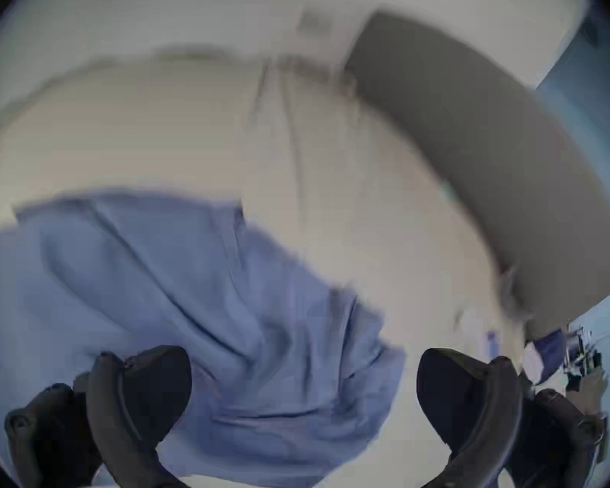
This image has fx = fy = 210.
Prompt: The point at (390,422) is how far from the camera? In inches, please.
Response: 8.3 inches

Prompt: Need the closer of the point at (388,386) and the point at (440,202) to the camera.
Response: The point at (388,386)

Prompt: The point at (223,408) vs the point at (240,279), which is nearer the lens?
Response: The point at (223,408)

Prompt: Does the point at (221,353) fall at a range of less than 4 inches from the camera? True or false?
Response: False

Prompt: How far from the camera would you say the point at (199,338) is? In inches, please.
Response: 7.0 inches

